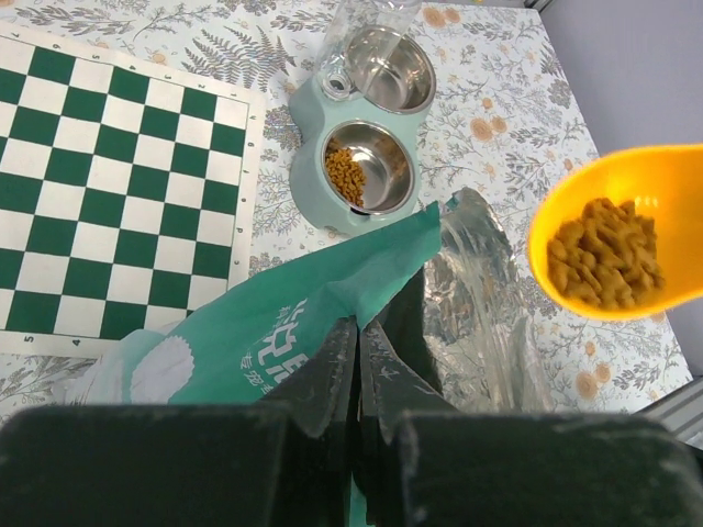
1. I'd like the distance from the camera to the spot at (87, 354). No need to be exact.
43 centimetres
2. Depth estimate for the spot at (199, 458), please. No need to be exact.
3 centimetres
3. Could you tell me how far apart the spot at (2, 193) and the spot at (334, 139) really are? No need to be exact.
34 centimetres
